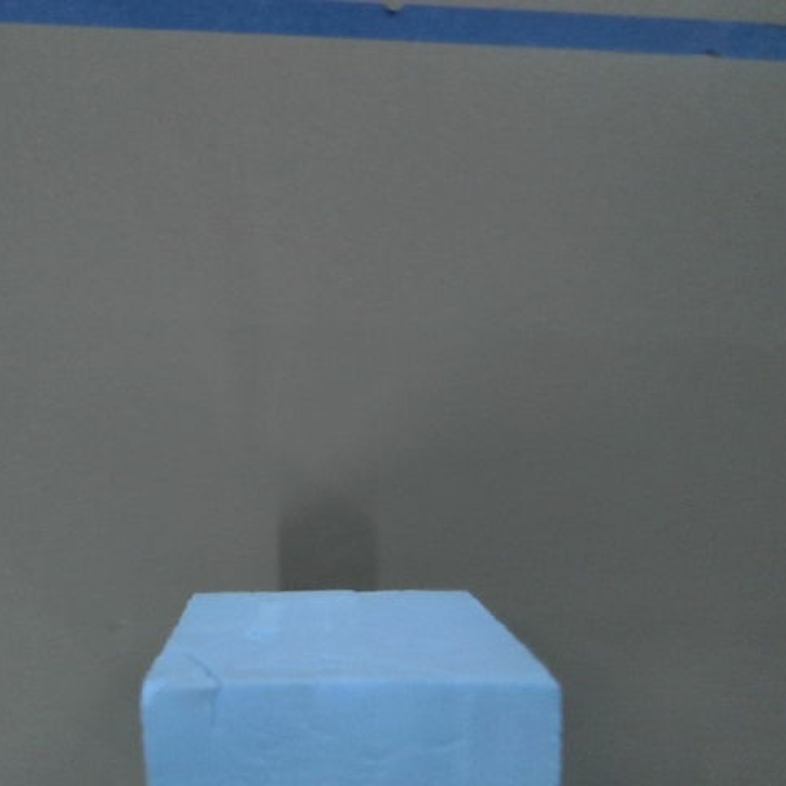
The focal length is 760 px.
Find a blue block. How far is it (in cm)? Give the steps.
Position in the image: (274, 688)
Edges: (143, 688), (559, 688)
Size in the image = 559 - 143 = 416 px
Real size ~ 6.1 cm
Distance from the camera = focal length * real size / size in the image = 760 * 6.1 / 416 = 11.1 cm
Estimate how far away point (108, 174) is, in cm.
20.0
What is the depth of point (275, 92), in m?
0.202
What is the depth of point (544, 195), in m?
0.203
